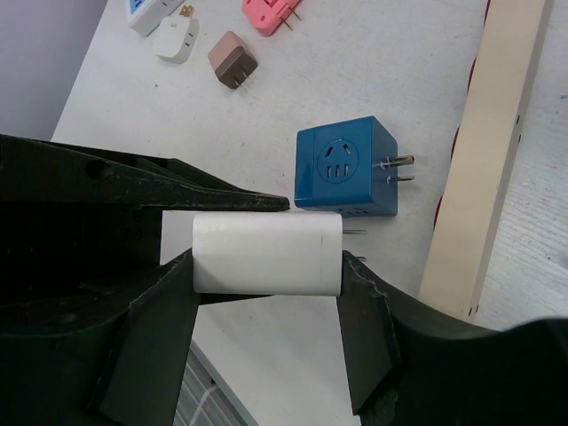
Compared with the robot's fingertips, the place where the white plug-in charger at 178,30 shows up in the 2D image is higher.
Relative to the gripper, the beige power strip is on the right.
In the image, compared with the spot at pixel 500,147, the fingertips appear lower.
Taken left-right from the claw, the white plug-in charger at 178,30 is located 13cm left.
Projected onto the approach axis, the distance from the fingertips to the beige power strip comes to 13cm.
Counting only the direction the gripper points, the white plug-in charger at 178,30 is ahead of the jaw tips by 38cm.
